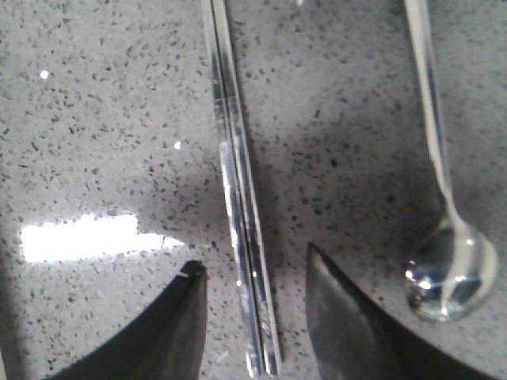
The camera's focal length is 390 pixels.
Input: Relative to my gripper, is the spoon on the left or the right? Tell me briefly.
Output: Going by the photo, right.
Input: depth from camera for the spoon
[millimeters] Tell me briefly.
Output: Close to 161 mm.
